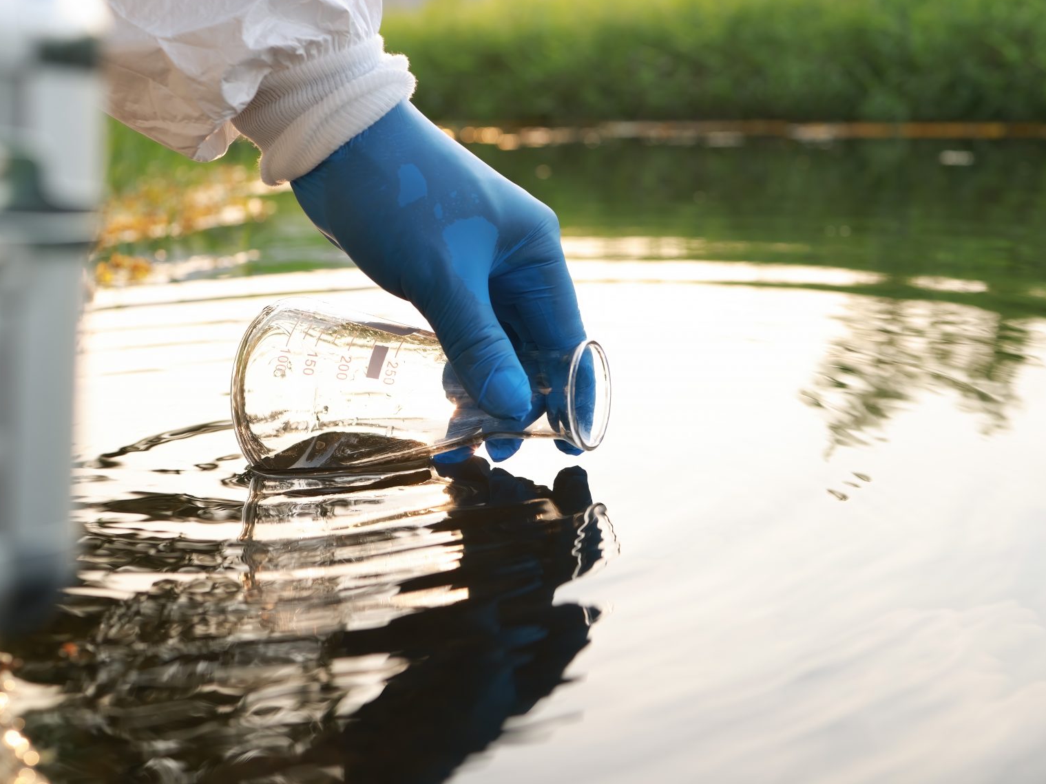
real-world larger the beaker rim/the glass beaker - the glass beaker
